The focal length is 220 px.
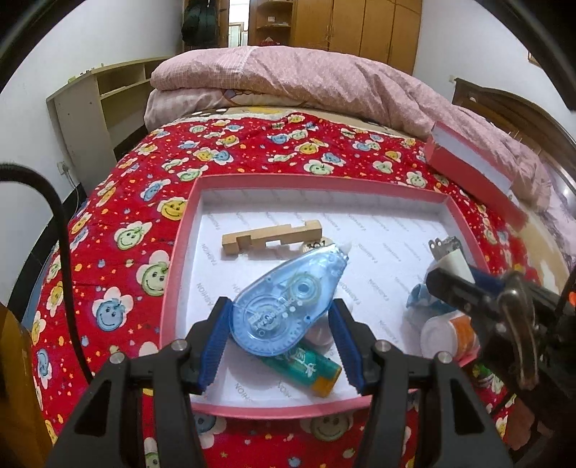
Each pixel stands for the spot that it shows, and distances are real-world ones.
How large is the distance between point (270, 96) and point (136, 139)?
5.458 ft

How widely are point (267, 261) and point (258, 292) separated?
0.06 m

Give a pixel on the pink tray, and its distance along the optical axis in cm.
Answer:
(368, 235), 19.4 cm

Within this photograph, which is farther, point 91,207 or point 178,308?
point 91,207

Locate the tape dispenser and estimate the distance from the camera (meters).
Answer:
(284, 302), 0.110 meters

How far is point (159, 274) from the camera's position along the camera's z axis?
0.15m

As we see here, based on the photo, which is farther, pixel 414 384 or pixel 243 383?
pixel 243 383

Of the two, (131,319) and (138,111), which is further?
(138,111)

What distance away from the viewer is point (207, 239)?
17.7cm

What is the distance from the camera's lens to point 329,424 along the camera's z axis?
0.11 meters

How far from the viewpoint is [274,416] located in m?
0.09

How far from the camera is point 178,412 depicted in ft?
0.15

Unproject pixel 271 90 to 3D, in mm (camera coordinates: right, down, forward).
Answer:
(-18, -438, 511)

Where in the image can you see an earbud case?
(318, 333)

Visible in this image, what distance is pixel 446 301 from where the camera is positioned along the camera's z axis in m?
0.11

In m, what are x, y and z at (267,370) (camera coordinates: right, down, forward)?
(-0.007, 0.080, 0.125)

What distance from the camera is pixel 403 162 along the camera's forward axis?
1.150ft

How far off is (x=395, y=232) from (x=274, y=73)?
0.58 meters

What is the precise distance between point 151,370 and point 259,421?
0.09 metres

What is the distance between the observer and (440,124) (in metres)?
0.37
